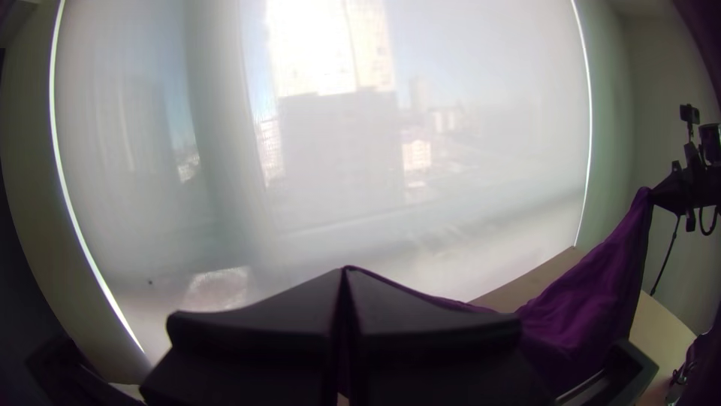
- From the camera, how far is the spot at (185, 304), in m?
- 0.578 m
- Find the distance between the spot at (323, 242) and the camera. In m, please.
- 0.602 m
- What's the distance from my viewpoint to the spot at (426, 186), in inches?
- 24.0 in
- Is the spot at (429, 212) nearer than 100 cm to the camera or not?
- yes
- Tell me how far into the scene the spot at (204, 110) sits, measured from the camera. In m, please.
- 0.451 m
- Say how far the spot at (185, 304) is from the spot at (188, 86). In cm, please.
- 54.8 cm
